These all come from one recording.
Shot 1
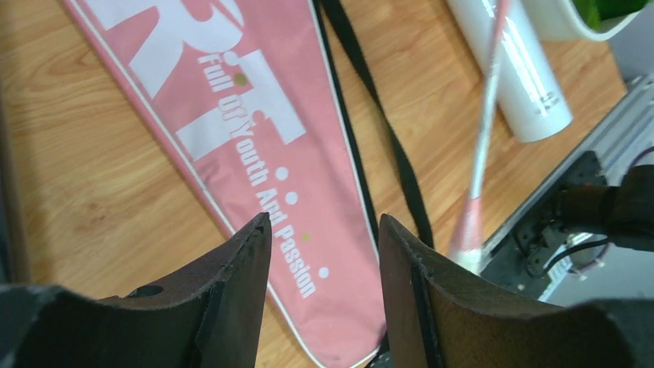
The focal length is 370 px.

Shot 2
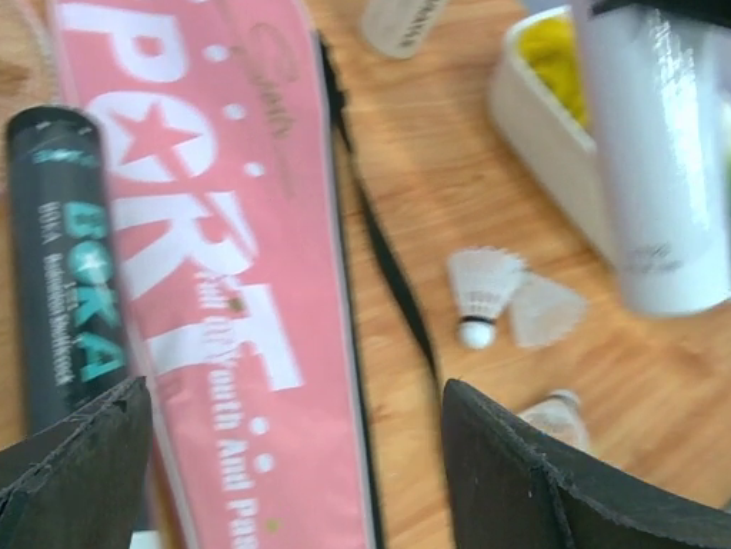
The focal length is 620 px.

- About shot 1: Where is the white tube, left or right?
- right
